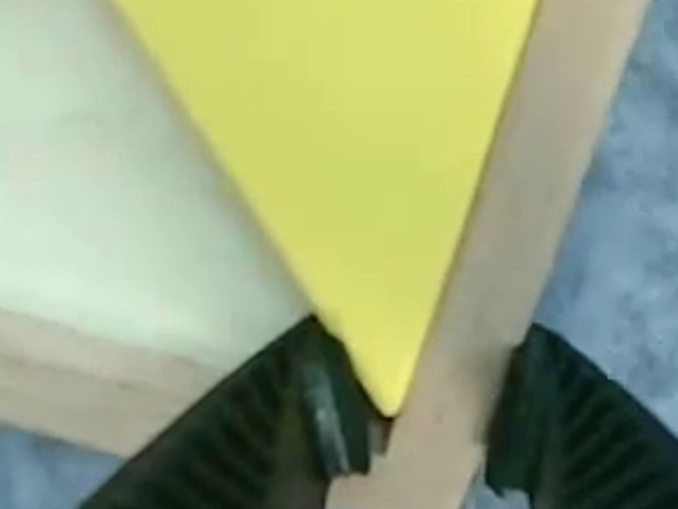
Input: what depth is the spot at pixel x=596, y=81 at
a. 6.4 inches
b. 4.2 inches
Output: b.
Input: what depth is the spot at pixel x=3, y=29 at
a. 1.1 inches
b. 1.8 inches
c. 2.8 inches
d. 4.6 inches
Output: d.
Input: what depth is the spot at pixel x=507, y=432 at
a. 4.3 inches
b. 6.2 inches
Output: a.
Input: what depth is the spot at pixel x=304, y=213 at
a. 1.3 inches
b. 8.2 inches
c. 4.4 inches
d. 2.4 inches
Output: c.
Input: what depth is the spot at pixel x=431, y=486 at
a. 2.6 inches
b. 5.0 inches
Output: b.
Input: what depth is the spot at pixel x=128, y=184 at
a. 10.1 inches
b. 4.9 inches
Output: b.
